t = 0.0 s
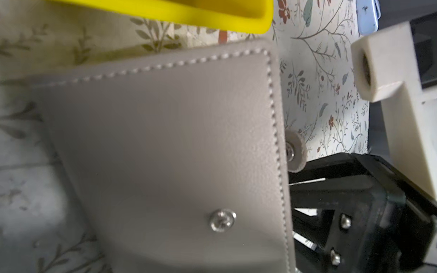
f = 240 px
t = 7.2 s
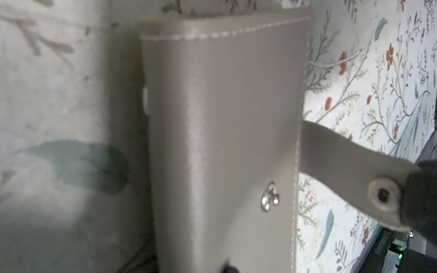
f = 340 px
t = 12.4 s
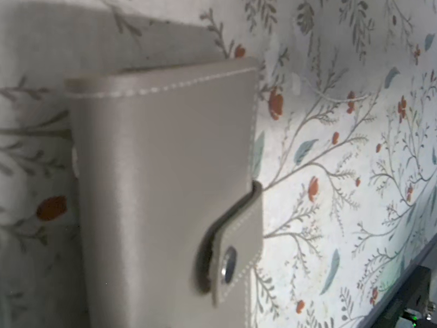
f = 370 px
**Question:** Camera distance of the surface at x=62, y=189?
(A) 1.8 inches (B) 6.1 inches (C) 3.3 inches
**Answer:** C

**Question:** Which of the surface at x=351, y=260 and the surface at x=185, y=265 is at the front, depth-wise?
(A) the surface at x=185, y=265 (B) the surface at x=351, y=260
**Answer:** A

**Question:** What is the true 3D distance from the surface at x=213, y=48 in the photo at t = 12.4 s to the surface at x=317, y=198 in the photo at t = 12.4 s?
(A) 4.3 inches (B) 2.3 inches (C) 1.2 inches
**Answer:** A

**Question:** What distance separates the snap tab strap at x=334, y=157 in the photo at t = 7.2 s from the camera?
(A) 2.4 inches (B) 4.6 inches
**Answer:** B

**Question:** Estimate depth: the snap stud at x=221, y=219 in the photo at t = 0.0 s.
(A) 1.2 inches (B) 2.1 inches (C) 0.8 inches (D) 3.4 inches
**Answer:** D

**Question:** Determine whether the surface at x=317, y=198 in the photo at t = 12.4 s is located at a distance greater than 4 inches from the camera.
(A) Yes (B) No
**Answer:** A

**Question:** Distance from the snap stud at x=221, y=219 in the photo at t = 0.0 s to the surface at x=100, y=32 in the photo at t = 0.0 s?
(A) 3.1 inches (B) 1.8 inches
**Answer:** A

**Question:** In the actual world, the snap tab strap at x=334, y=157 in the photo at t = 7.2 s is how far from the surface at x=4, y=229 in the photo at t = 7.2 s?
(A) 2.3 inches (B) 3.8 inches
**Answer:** B

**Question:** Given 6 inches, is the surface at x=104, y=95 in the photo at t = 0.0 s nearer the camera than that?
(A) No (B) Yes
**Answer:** B

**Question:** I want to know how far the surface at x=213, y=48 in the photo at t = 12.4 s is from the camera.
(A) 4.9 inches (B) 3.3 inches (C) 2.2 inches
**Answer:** A

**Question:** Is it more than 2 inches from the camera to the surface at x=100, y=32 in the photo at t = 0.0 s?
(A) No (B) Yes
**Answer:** B

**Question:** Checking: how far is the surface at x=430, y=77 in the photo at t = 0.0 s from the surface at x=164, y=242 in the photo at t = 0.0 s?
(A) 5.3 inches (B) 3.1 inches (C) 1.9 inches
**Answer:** A

